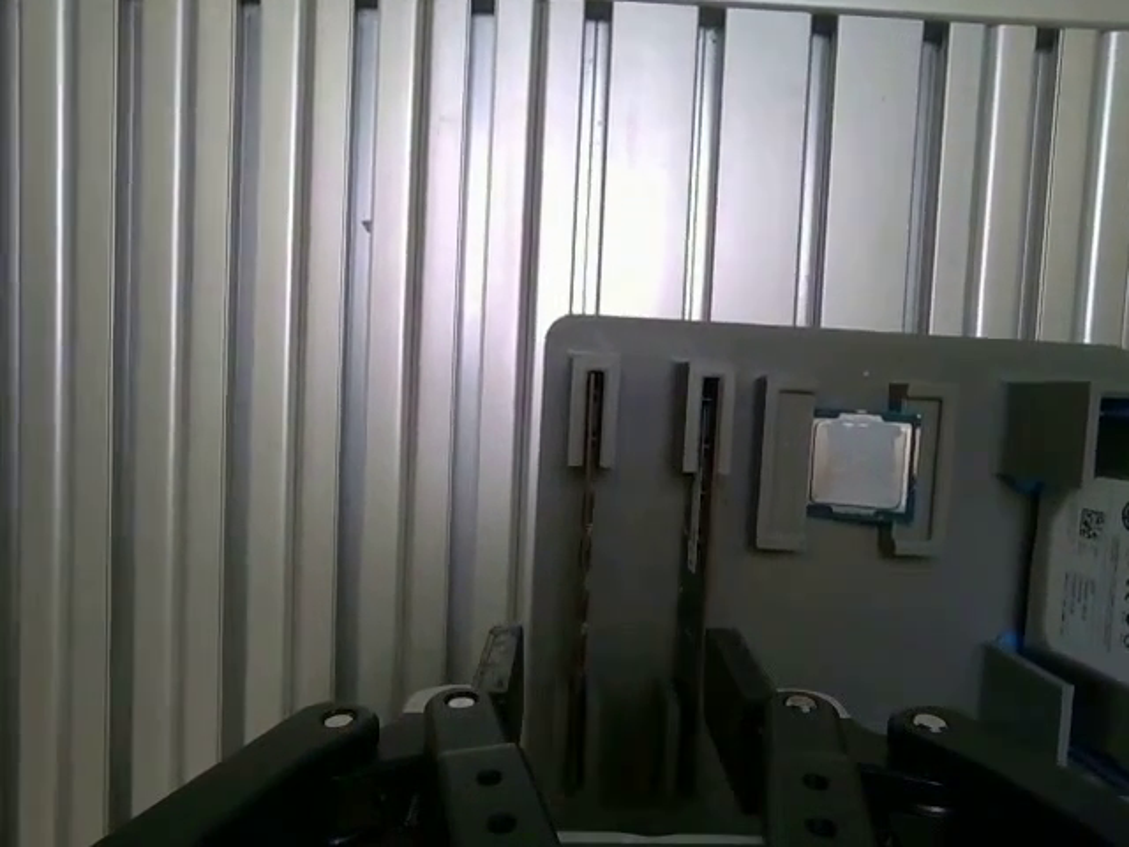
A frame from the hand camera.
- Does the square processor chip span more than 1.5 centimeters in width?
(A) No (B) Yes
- B
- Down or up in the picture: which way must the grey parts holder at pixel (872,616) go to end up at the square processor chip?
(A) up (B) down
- A
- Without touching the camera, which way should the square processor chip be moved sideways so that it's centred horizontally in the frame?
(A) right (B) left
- B
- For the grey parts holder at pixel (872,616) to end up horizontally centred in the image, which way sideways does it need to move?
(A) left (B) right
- A
